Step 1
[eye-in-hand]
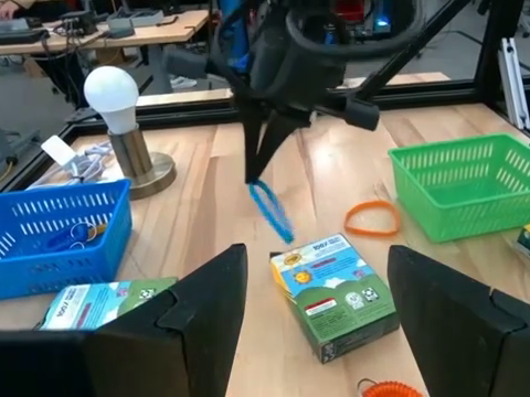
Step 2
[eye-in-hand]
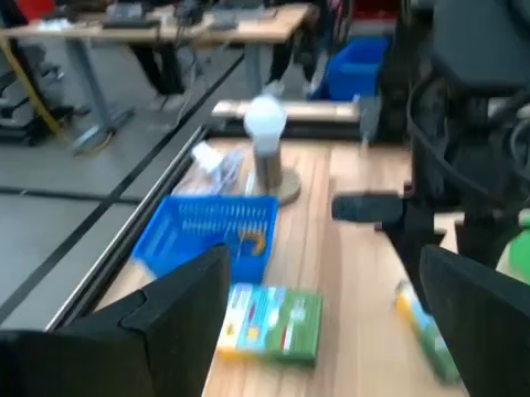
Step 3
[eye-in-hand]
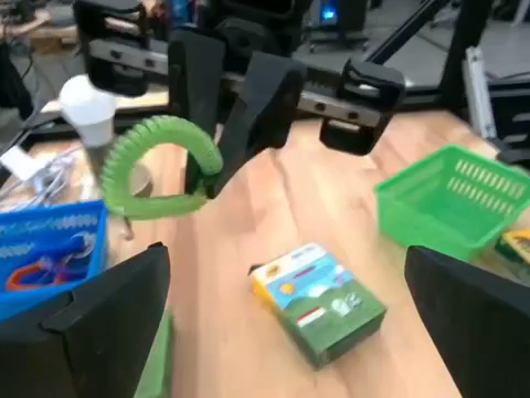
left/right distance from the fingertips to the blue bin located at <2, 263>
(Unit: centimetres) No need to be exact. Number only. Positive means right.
-28
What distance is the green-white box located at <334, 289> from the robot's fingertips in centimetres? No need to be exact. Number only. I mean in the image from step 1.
18
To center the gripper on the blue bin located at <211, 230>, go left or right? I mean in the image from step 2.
left
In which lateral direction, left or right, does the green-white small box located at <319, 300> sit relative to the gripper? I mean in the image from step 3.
right
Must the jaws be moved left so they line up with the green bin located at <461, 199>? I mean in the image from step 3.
No
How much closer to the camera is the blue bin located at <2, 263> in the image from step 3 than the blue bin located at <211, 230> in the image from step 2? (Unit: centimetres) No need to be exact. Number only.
12
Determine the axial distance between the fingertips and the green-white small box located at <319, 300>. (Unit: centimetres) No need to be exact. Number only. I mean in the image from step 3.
16
